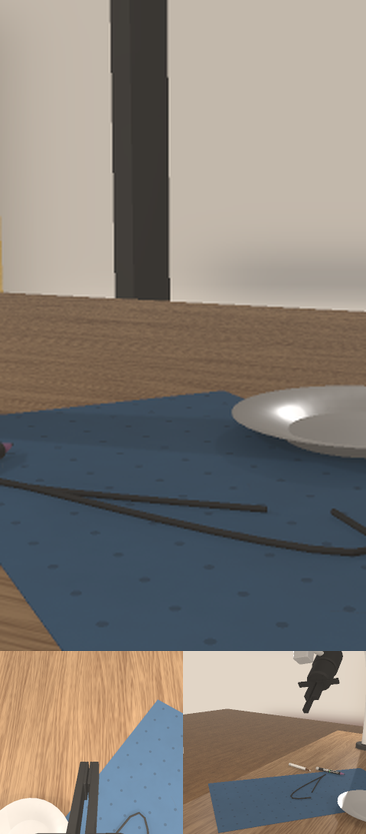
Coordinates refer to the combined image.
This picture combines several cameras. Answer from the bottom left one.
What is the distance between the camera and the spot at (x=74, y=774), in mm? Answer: 357 mm.
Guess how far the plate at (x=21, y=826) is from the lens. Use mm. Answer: 340 mm.
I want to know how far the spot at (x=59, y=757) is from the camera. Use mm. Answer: 377 mm.
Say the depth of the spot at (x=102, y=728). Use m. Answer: 0.378 m.
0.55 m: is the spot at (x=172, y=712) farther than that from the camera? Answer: No.
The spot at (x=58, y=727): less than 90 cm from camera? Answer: Yes.
